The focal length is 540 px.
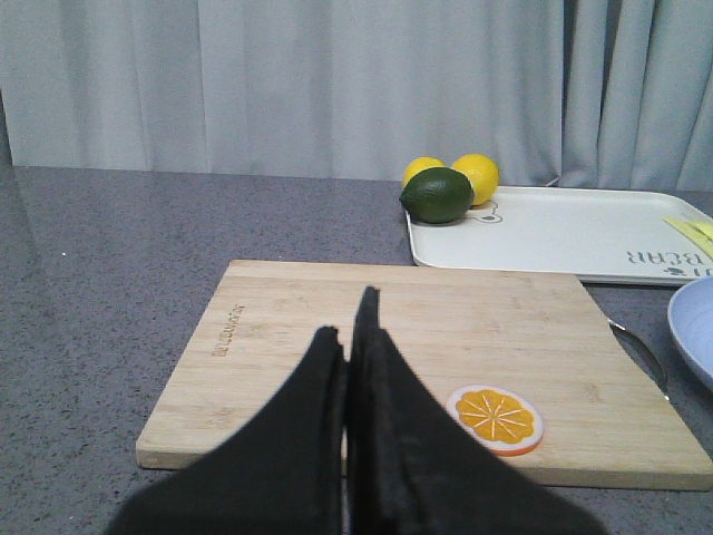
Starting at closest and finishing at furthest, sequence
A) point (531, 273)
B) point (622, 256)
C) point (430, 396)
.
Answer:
point (430, 396), point (531, 273), point (622, 256)

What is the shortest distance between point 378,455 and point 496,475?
1.8 centimetres

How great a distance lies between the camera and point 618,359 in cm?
40.4

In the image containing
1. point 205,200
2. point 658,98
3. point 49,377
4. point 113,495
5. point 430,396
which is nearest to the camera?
point 430,396

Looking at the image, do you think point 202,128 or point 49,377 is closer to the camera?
point 49,377

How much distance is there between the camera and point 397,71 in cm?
77.6

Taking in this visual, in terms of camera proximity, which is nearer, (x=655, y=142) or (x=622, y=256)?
(x=622, y=256)

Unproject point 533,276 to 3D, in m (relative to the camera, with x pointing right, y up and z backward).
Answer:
(0.167, -0.033, -0.522)

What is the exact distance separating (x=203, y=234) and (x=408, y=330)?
0.306m

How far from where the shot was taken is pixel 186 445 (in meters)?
0.314

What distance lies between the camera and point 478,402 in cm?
34.8

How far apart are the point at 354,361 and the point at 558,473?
0.244 m

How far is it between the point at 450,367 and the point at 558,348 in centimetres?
9.0

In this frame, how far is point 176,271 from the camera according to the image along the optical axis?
21.43 inches

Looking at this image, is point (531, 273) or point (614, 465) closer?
point (614, 465)

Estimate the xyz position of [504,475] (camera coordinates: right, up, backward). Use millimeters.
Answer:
(18, -28, -67)

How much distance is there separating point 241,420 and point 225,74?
22.59 inches

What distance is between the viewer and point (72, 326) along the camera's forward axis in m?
0.450

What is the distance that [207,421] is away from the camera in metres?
0.332

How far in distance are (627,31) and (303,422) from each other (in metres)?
0.824

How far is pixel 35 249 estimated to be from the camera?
0.582 metres

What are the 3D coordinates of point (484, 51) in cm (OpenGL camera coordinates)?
(17.6, 26.5, -76.3)

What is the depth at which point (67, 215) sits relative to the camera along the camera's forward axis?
2.195 ft
